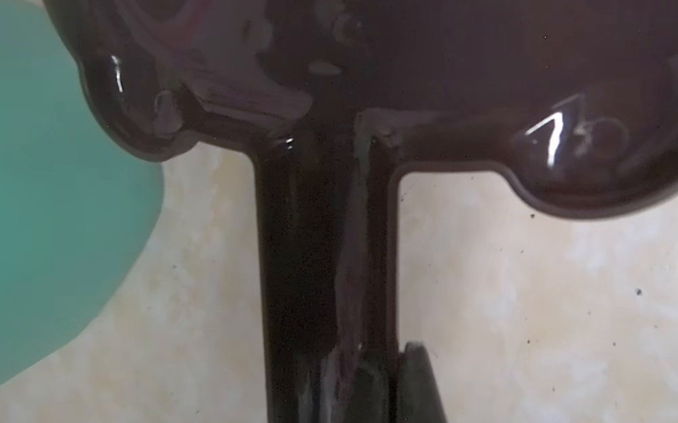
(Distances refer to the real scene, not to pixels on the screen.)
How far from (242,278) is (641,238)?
0.20m

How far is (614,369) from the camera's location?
0.629ft

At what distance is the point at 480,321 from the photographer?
215mm

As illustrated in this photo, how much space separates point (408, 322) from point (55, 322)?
19.8 centimetres

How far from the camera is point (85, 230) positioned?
24.6 cm

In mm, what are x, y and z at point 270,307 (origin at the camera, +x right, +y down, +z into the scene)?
(-13, 17, 100)

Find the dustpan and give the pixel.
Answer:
(537, 15)

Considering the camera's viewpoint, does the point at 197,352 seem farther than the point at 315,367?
Yes

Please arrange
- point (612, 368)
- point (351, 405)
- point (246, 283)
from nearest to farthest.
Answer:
point (351, 405) < point (612, 368) < point (246, 283)

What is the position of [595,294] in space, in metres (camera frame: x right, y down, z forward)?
(0.107, 0.032, 0.186)

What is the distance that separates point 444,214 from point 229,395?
183 mm

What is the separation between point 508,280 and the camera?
0.20m

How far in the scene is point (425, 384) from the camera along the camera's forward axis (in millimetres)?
86

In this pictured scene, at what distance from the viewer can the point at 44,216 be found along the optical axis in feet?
0.74

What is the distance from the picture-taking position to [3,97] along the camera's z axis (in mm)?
223

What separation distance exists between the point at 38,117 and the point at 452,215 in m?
0.20

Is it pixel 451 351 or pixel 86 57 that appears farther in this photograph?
pixel 451 351

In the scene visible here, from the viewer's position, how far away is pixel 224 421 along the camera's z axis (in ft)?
1.05
